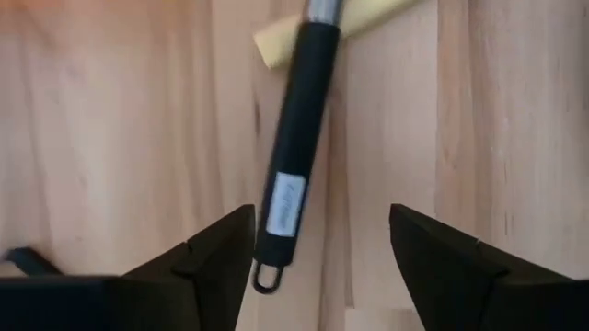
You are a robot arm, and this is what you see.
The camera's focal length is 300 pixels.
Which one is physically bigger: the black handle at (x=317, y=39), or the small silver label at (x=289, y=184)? the black handle
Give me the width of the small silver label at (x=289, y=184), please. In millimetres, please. 13 millimeters
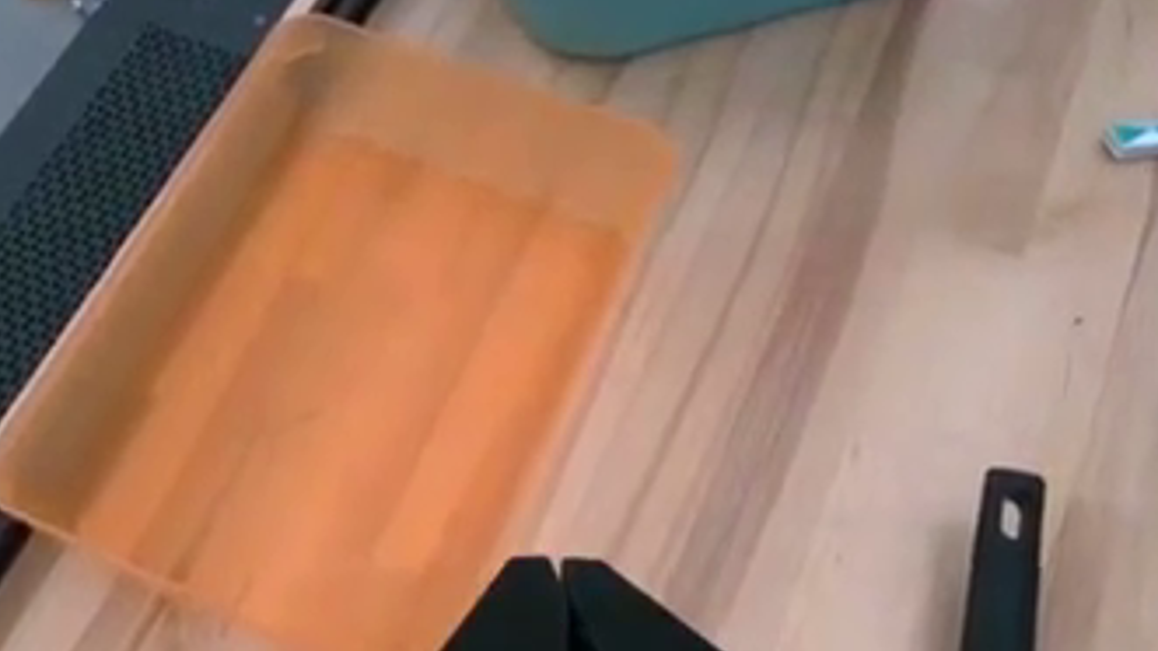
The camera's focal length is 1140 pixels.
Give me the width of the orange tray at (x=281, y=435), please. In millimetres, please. 194 millimeters
